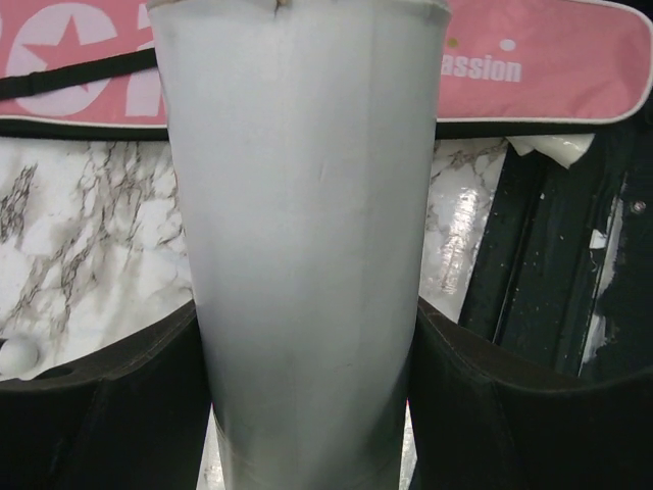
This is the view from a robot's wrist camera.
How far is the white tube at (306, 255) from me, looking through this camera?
3.2 inches from the camera.
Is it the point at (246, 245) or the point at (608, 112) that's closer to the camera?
The point at (246, 245), it seems.
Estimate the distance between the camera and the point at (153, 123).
The depth is 12.4 inches.
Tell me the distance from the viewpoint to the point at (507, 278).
Depth: 12.6 inches.
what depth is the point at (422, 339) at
4.3 inches or so.
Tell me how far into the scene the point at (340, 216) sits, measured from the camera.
It's roughly 3.1 inches from the lens.
